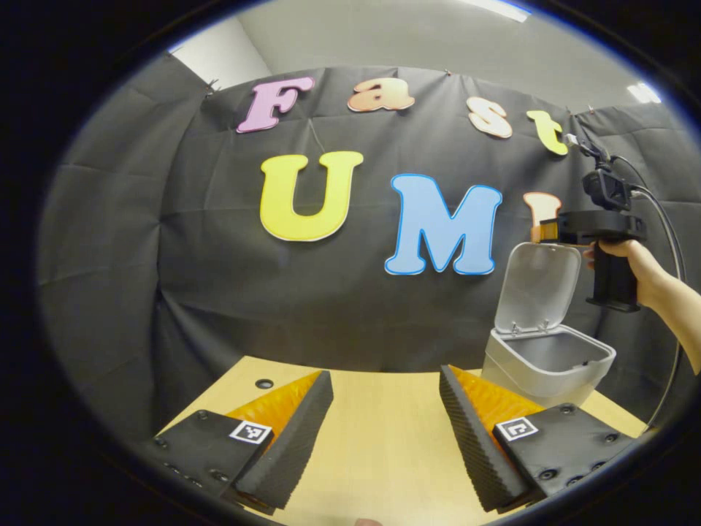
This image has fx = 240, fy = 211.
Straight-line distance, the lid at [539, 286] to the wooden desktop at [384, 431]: 493 mm.
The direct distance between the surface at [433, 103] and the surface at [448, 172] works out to 315 mm.
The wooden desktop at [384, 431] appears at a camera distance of 395 mm.
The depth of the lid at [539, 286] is 350 mm.
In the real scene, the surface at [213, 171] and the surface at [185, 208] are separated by 187 mm, point to point.
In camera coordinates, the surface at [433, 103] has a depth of 581 mm.
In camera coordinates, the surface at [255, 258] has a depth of 679 mm.
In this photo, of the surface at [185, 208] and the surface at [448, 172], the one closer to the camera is the surface at [448, 172].
